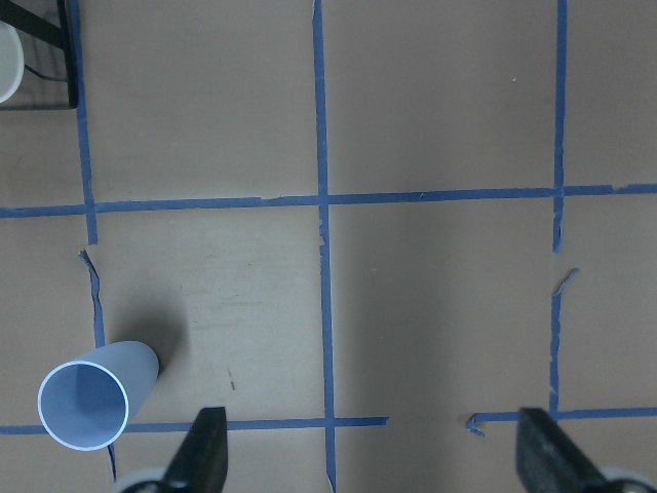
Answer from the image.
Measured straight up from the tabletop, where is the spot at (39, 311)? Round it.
Its height is 0.00 meters.
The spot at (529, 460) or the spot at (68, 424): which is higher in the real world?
The spot at (529, 460) is higher.
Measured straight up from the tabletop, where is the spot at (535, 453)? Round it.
It's 0.38 meters up.
